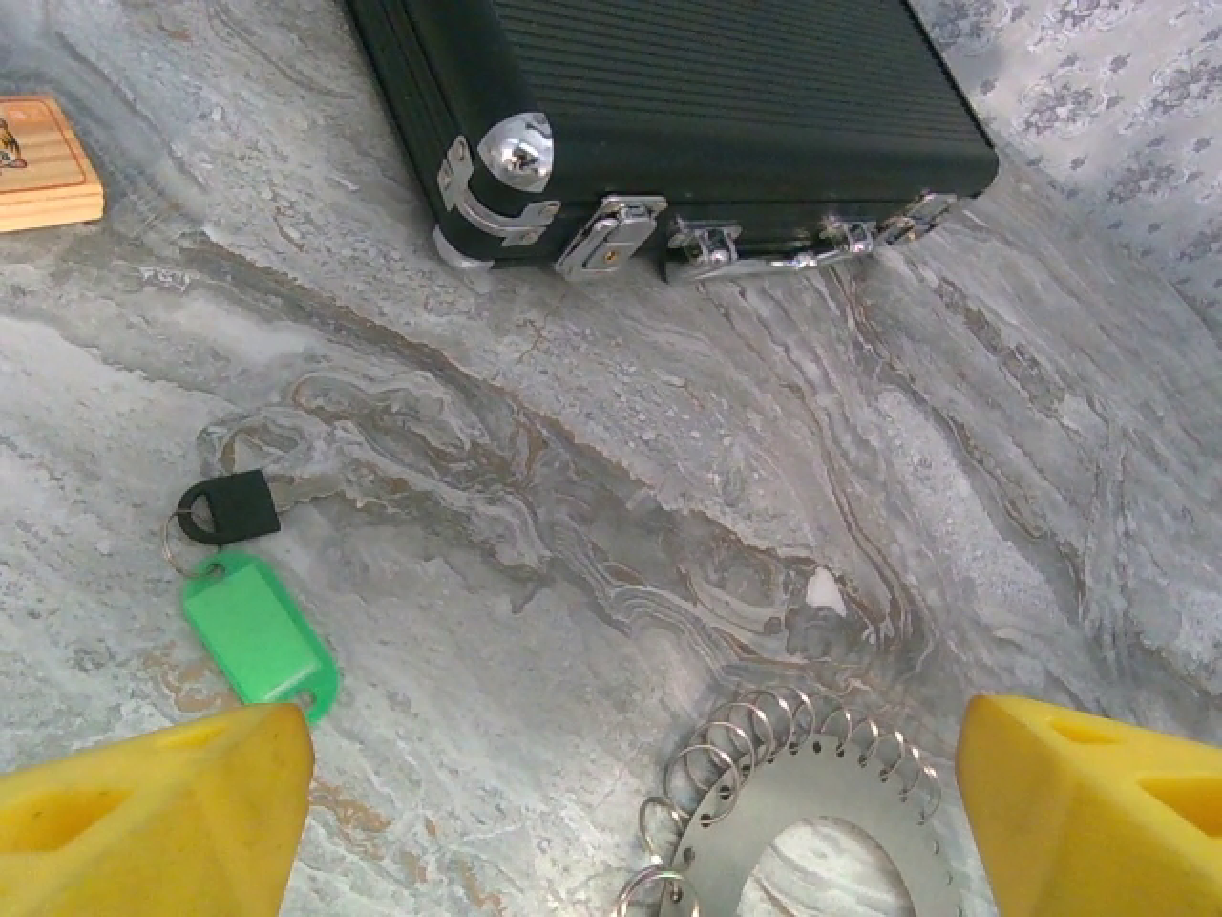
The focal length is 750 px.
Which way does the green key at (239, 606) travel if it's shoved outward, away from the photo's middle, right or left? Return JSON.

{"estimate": "left"}

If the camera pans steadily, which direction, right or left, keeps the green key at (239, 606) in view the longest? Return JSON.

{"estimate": "left"}

